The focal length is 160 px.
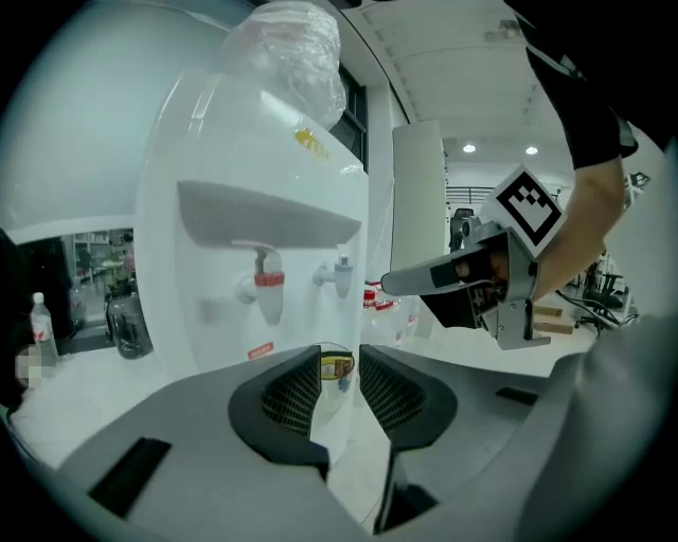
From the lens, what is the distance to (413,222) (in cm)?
127.3

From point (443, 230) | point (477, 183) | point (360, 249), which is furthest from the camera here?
point (477, 183)

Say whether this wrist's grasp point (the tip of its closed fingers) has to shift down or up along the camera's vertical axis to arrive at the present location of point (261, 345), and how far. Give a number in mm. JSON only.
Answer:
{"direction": "down", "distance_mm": 39}

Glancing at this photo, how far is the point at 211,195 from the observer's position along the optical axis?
0.097m

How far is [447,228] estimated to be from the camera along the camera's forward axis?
1212 mm

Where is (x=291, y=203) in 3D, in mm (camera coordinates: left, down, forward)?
(50, -70, 158)

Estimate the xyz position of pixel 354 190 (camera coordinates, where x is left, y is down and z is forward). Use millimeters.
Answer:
(-24, -131, 244)

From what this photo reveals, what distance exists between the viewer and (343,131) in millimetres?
1239

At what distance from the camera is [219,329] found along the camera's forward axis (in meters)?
0.132

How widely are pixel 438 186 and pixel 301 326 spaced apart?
147.3cm

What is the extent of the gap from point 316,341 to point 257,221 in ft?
0.685

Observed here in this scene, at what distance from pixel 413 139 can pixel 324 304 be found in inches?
67.68

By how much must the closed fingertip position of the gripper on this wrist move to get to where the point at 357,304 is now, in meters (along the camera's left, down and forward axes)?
(-0.028, 0.016, 0.207)

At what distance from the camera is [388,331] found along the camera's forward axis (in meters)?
0.685

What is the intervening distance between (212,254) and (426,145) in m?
1.729

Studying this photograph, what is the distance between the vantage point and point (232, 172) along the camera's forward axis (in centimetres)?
10.3

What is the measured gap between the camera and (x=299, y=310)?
22.5cm

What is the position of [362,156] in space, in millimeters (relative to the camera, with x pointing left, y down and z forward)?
(-239, -1171, 1428)

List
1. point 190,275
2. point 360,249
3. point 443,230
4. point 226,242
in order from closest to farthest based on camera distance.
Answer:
point 190,275, point 226,242, point 360,249, point 443,230

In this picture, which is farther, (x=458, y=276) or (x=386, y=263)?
(x=386, y=263)

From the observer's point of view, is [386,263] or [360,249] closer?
[360,249]

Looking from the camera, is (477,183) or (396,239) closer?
(396,239)

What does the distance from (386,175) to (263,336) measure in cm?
161.0

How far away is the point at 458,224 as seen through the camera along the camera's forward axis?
2454 mm

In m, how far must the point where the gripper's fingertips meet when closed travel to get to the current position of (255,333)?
0.123

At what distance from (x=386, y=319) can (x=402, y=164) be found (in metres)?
1.377

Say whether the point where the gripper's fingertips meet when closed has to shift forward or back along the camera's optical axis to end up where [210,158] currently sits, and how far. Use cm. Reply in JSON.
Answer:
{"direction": "back", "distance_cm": 2.4}
